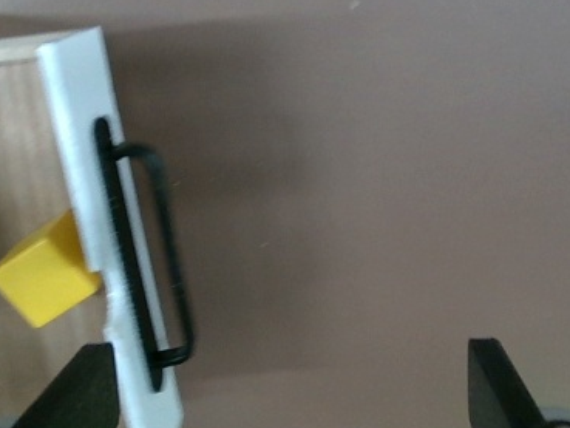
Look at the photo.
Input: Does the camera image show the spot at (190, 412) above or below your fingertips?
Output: In the camera image, the spot at (190, 412) is below the fingertips.
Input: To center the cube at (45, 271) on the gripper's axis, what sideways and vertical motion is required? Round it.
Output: You'd move 18 cm left and 6 cm down.
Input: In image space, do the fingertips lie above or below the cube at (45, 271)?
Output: In the shot, the fingertips are below the cube at (45, 271).
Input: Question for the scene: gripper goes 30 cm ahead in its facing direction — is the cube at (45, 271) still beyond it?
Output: No.
